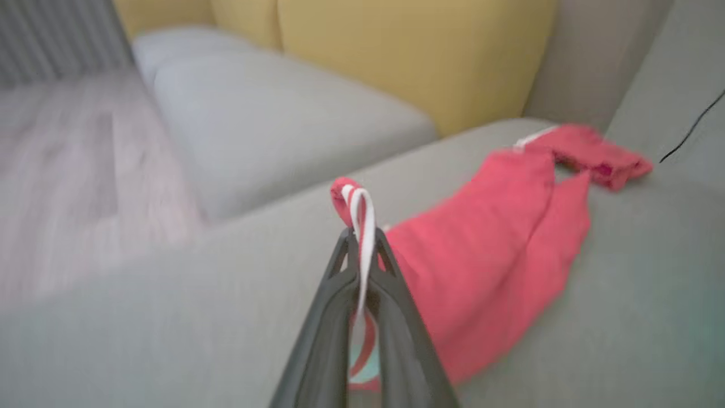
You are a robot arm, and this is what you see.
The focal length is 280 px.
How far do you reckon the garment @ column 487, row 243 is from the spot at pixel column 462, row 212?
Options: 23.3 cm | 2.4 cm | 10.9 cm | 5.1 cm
5.1 cm
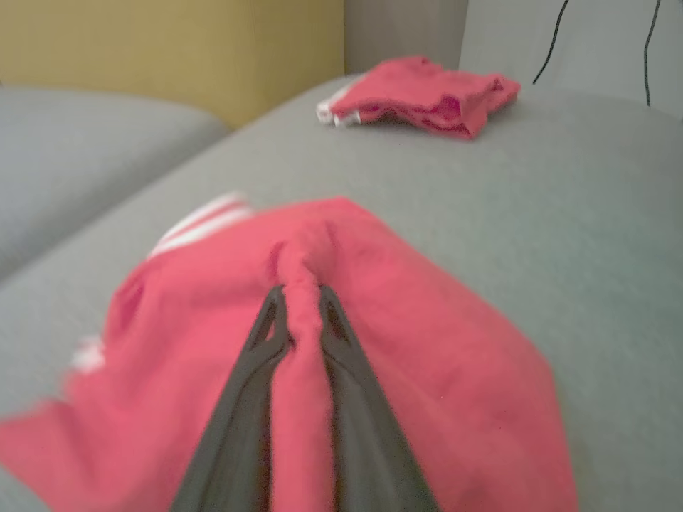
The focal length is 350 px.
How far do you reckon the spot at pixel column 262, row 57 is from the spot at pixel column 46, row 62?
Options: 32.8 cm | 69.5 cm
69.5 cm
